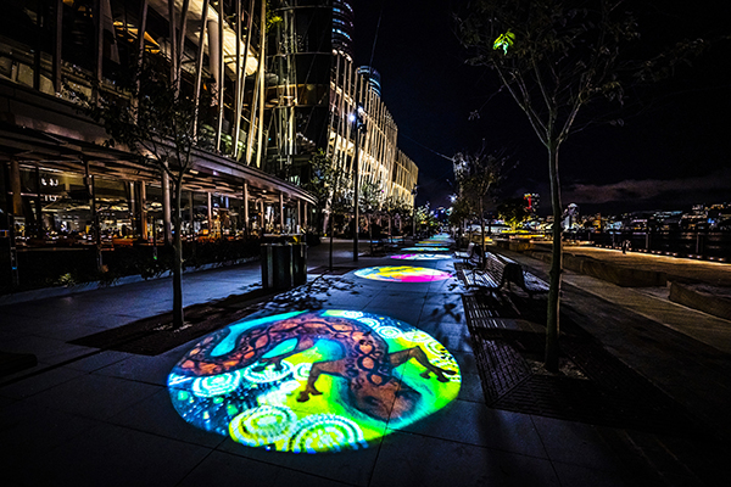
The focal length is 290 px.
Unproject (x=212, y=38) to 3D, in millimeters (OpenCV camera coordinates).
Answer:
(-11853, -15915, 22250)

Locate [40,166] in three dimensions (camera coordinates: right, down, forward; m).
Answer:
(-16.39, -3.91, 14.49)

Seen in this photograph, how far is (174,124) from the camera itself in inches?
201

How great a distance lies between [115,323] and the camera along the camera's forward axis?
5258mm

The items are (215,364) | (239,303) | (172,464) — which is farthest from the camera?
(239,303)

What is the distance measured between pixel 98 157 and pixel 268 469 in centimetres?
1563

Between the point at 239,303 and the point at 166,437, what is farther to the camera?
the point at 239,303

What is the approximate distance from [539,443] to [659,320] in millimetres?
5053

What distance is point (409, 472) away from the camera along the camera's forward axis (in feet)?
6.68

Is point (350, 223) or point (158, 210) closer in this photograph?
point (158, 210)

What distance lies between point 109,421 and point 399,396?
8.84 feet

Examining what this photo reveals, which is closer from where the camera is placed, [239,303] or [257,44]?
[239,303]

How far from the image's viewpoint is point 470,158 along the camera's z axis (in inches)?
643

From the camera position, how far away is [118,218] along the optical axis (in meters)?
21.6

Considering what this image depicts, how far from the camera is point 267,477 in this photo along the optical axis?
200cm

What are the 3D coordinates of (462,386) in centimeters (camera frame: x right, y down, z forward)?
(108, 159, 320)

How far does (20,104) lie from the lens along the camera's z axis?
7.97m

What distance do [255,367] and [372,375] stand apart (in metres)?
1.48

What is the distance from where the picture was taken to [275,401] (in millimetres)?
2891

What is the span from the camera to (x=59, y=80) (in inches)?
466

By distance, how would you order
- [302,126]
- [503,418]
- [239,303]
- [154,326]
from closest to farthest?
[503,418], [154,326], [239,303], [302,126]

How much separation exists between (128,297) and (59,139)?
22.6 feet

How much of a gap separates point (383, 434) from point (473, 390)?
1230mm
